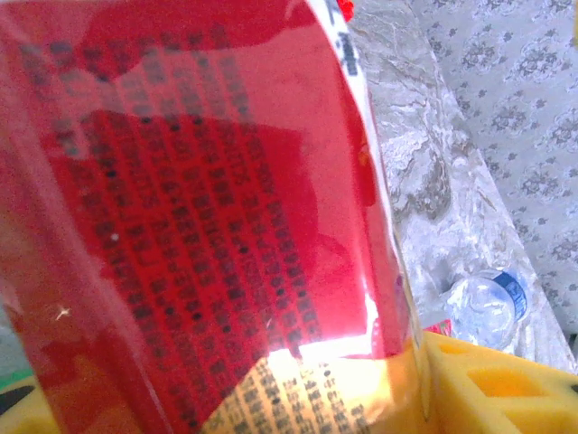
(1) camera to the spot at pixel (460, 41) distance pls
Solution: 0.586 meters
(2) distance from camera to the spot at pixel (78, 394)?
Solution: 0.048 meters
(3) Give me the depth of the spot at pixel (517, 158).
Solution: 0.570 meters
